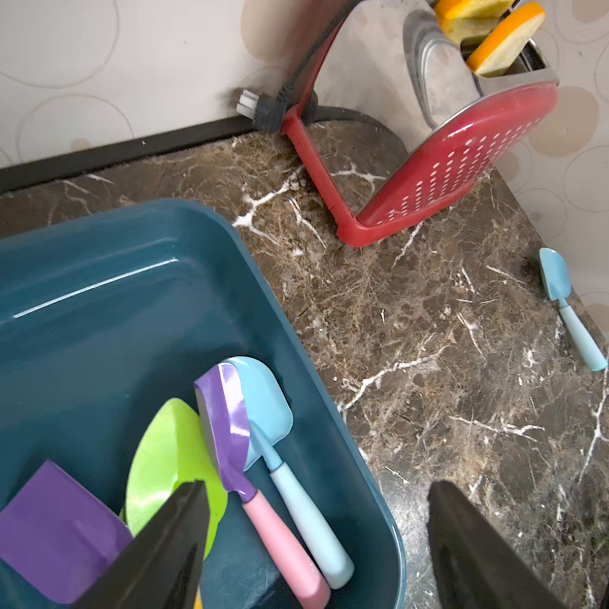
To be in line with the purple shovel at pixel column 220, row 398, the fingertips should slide 0.075 metres left.
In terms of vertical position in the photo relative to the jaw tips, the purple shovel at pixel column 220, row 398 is further up.
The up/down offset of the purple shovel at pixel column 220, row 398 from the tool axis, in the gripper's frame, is 0.095 metres down.
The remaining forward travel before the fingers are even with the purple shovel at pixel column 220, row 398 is 0.145 metres.
